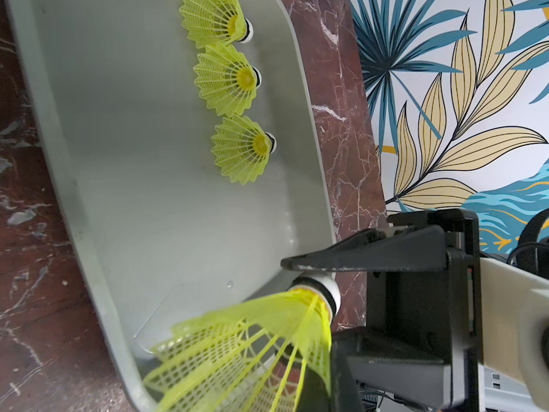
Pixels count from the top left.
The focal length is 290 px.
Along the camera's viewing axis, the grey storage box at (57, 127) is 0.179 m out.
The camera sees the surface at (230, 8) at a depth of 0.310 m.
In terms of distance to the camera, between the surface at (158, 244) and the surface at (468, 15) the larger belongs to the surface at (468, 15).
